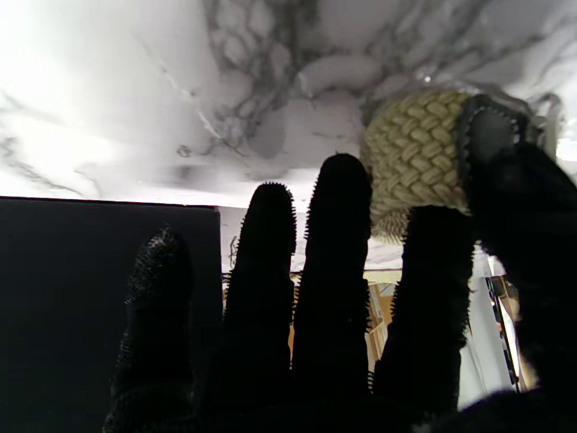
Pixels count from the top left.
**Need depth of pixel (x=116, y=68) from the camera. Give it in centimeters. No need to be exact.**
8cm

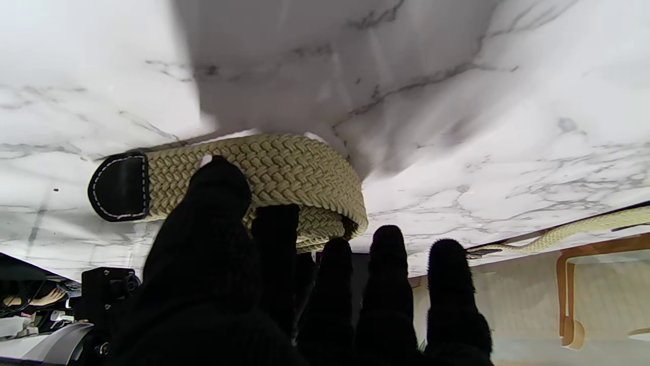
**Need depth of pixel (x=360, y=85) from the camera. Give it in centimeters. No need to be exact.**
10cm

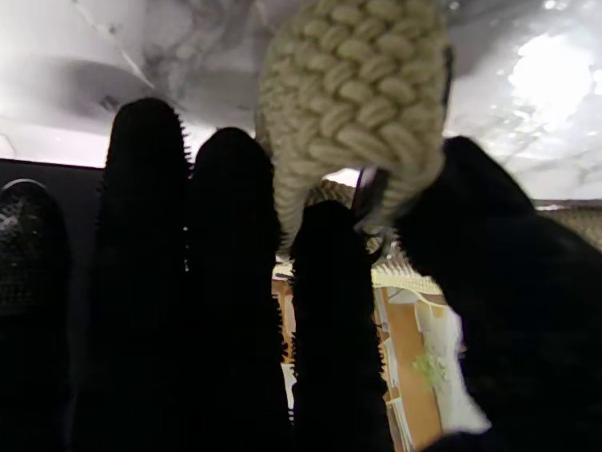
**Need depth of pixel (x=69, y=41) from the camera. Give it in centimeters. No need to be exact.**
8cm

